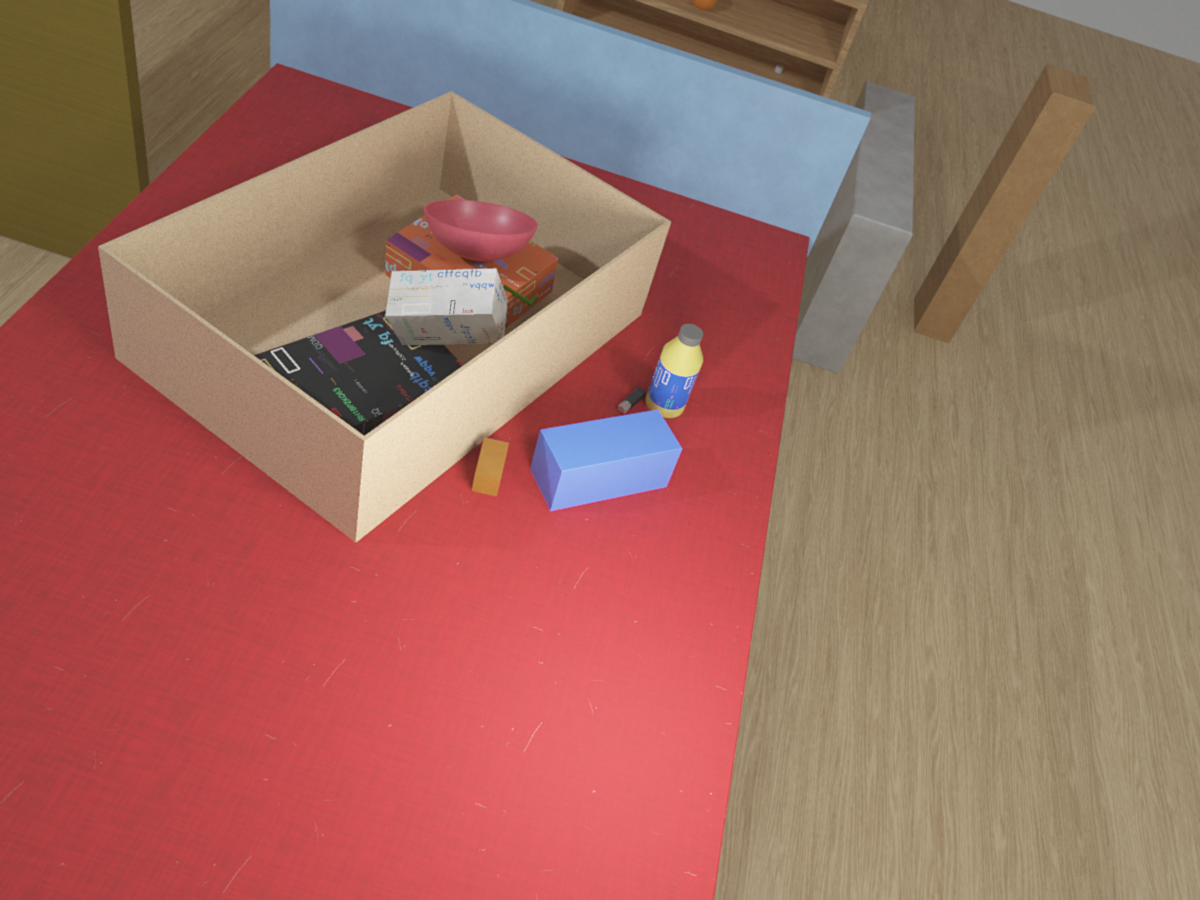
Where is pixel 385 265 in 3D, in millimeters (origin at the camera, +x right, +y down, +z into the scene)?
(-310, -267, 1502)

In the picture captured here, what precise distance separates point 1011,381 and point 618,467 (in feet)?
6.876

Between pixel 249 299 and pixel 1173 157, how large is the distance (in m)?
4.186

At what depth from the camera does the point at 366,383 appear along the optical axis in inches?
50.75

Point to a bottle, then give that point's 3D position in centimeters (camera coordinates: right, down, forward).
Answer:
[676, 372], at (10.0, -10.2, 136.2)

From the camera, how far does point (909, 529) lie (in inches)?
97.97

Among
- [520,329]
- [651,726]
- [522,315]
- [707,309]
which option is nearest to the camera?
[651,726]

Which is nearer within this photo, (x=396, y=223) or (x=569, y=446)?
(x=569, y=446)

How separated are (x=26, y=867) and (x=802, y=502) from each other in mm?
1877

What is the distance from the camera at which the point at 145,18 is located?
3266 mm

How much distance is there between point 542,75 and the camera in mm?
1717

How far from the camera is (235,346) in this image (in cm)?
109.8

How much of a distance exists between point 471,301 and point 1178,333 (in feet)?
9.588

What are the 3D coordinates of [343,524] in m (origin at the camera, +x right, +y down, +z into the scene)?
(-0.288, 0.084, 1.165)

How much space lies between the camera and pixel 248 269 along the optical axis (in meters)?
1.381

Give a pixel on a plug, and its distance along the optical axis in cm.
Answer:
(632, 399), 141.3 cm

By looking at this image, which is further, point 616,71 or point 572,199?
point 616,71

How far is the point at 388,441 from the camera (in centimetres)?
109.5

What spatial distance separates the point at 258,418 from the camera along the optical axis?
45.26 inches
